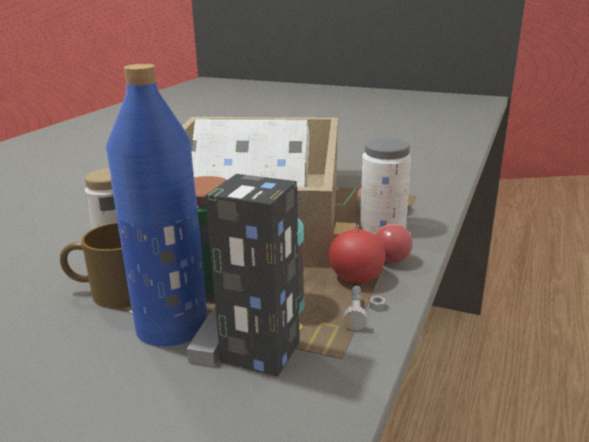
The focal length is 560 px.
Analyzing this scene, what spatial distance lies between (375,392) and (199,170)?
19.08 inches

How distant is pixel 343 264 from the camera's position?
2.436 feet

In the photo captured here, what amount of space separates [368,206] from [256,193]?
382 mm

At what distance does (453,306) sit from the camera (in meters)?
2.19

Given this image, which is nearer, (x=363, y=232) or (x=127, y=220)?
(x=127, y=220)

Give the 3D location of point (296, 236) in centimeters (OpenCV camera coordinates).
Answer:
(0.2, 1.7, 59.1)

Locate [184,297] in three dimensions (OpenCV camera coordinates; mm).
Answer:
(-124, 86, 636)

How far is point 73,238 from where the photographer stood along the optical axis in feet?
3.01

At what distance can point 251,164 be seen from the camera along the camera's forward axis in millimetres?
908

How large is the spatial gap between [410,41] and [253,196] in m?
1.52

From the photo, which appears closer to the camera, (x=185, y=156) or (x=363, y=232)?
(x=185, y=156)

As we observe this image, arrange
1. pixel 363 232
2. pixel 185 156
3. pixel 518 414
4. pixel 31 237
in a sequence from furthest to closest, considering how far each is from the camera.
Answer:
1. pixel 518 414
2. pixel 31 237
3. pixel 363 232
4. pixel 185 156

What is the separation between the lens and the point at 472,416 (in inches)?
66.36

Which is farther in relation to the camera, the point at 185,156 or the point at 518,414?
the point at 518,414

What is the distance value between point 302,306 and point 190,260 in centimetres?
16.5

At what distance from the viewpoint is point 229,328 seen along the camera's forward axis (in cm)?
59.8

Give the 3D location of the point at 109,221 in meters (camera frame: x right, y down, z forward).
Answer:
(-0.269, 0.001, 0.816)

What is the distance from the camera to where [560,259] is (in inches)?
100.79

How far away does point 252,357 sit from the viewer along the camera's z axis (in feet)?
1.98

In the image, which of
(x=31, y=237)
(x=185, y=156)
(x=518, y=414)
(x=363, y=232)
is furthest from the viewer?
(x=518, y=414)

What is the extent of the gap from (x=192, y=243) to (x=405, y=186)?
1.266 ft

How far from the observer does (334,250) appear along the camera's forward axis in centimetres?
75.4

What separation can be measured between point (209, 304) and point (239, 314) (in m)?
0.16
